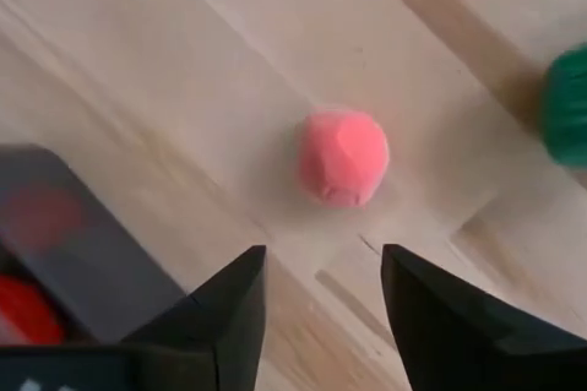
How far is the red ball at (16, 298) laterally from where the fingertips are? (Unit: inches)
4 in left
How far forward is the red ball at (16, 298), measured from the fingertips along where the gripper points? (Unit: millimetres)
Roughly 24 mm
